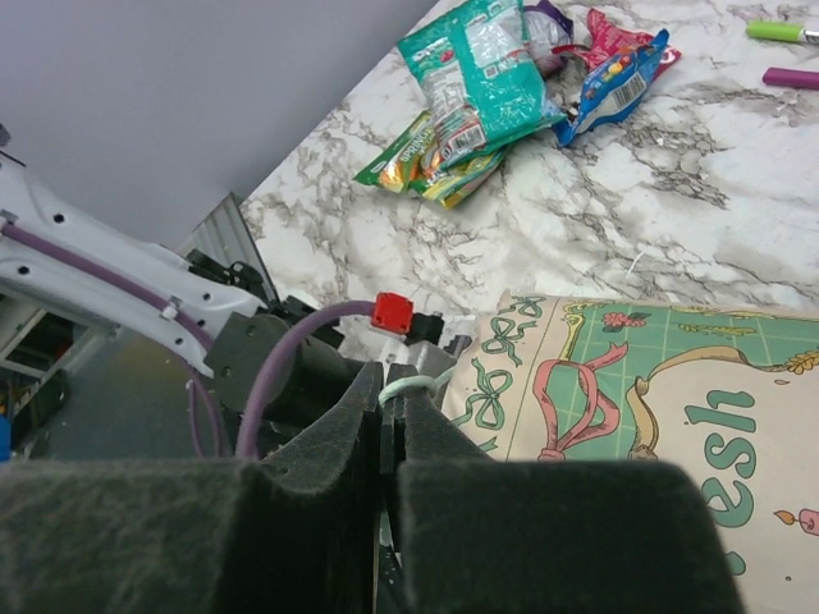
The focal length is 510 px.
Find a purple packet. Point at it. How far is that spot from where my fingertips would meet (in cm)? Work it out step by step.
Where the fingertips would meet: at (388, 371), depth ≈ 14.9 cm
Purple packet: at (550, 28), depth ≈ 50.6 cm
Forward = object depth - fingertip depth = 50.6 - 14.9 = 35.7 cm
Right of the fingertips ≈ 14.8 cm
Down from the fingertips ≈ -30.3 cm
Total distance = sqrt(forward^2 + right^2 + down^2) = sqrt(35.7^2 + 14.8^2 + (-30.3)^2) = 49.1 cm
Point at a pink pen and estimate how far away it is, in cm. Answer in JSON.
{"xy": [783, 77], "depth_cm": 39.1}
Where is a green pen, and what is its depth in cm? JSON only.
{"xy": [774, 31], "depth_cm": 41.3}
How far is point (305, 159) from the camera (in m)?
0.744
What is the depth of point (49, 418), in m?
0.838
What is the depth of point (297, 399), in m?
0.273
